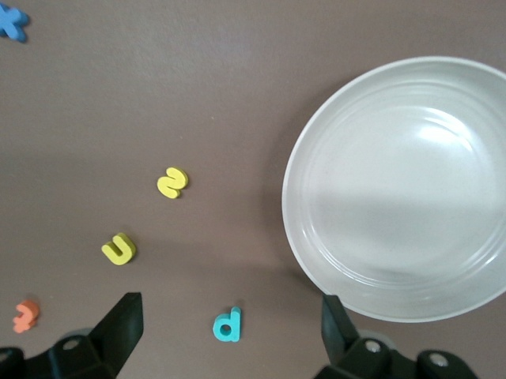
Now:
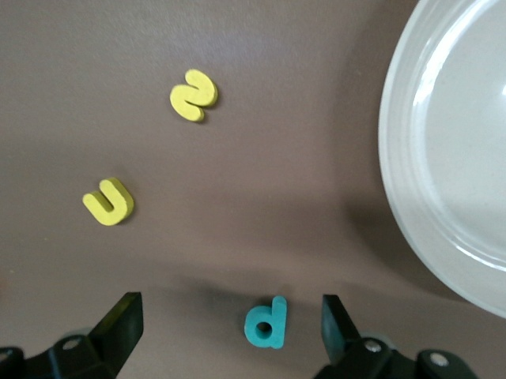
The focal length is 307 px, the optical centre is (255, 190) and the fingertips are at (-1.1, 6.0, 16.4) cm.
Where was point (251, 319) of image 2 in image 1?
[217, 323]
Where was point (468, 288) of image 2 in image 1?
[347, 299]
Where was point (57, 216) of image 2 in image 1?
[83, 259]
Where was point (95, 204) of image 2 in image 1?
[110, 251]
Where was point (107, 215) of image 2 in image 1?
[118, 258]
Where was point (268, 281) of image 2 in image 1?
[228, 297]
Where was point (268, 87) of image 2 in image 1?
[220, 174]
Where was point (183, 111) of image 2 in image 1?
[165, 192]
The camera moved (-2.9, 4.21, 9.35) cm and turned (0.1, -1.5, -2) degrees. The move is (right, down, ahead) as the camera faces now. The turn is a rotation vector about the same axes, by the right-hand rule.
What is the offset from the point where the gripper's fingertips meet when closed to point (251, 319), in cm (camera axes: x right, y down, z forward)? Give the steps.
In image 1: (217, 323)
Lens distortion: small
Without the rotation = (217, 323) rotated by (-0.1, 1.5, 2) degrees = (220, 322)
Disparity in x = 220 - 251 = -31 px
Pixels from centre = 220 - 255 = -35 px
Depth = (focal length * move right - pixels from centre * move ahead) / disparity = (307 * (-2.9) - (-35) * 9.35) / (-31) = (-890.3 - (-327.25)) / (-31) = -563.05 / (-31) = 18.2 cm
Right of the camera = (x - centre x) * depth / focal length = (251 - 255) * 18.2 / 307 = -0.2 cm
Down from the camera = (y - centre y) * depth / focal length = (319 - 190) * 18.2 / 307 = 7.6 cm
From the fingertips = (right, down, depth) - fingertips = (-0.2, 7.6, 18.2) - (-1.1, 6.0, 16.4) = (0.9, 1.6, 1.8) cm
If I closed now, would that point be between the fingertips? no
